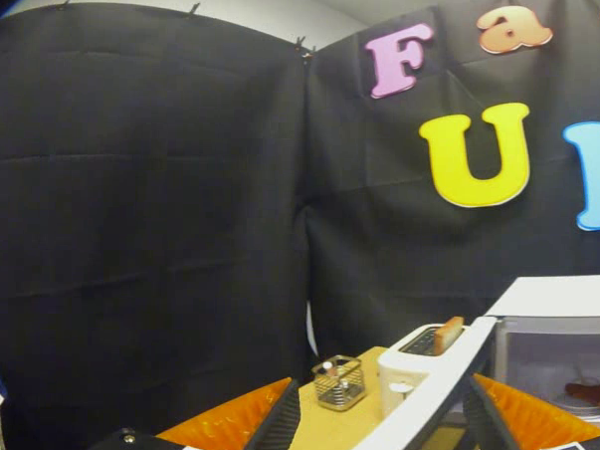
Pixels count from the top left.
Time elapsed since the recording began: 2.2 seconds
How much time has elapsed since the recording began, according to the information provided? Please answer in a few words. 2.2 seconds
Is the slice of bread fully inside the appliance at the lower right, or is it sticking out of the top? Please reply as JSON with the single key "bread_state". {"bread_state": "sticking out of the top"}
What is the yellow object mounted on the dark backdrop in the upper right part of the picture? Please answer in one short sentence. It is a large decorative letter U.
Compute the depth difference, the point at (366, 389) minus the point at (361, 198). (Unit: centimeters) roughly -40.0 cm
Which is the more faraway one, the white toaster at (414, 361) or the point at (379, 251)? the point at (379, 251)
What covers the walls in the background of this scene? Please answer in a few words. Black fabric curtains
